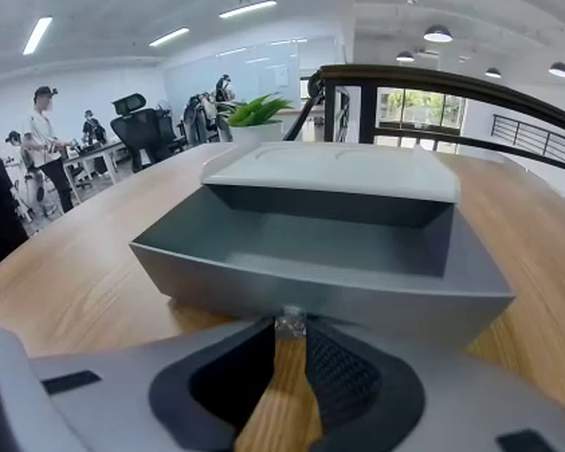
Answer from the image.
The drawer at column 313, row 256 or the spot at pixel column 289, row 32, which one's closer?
drawer at column 313, row 256
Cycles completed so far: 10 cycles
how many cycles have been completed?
10 cycles
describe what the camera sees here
A gripper is at the front of a small white and grey box on a round wooden table, with a plant behind it and people in a bright office-like room.
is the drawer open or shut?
It's pulled open.
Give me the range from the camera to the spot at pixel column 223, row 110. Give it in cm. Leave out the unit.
40.7
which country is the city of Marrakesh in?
Marrakesh is in Morocco.
